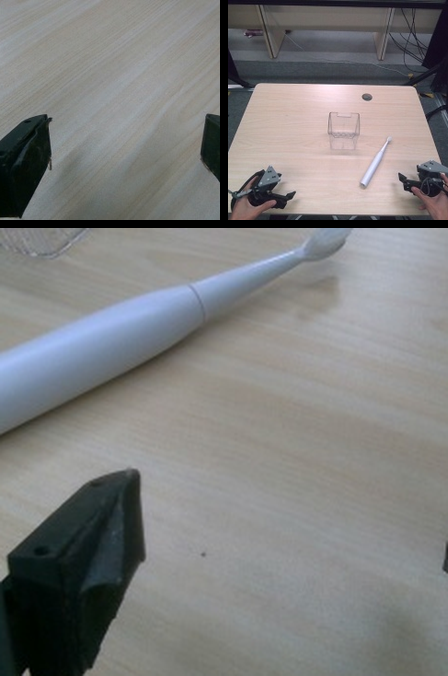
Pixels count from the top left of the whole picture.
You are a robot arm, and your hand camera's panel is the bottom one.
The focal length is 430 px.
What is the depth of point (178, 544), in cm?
13.8
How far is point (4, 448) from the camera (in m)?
0.160
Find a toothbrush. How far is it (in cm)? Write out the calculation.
Pixel: (48, 347)
Edges: (74, 323), (102, 382)
Span in the image = sqrt((102 - 74)^2 + (382 - 323)^2) = 65 px
True span: about 2.3 cm
Depth = focal length * true span / span in the image = 430 * 2.3 / 65 = 15.2 cm
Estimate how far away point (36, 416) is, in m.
0.161
